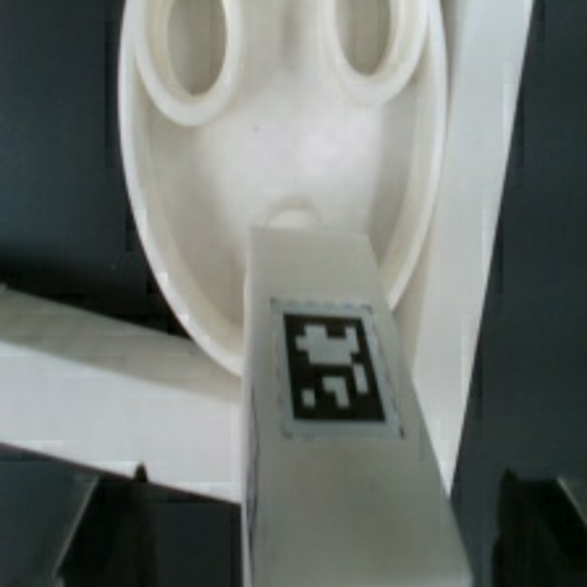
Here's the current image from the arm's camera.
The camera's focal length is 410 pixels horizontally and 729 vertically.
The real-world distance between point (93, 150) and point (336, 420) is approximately 118 mm.
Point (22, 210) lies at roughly 156 mm from the camera.
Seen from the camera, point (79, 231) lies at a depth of 158 mm.
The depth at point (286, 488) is 74 mm.
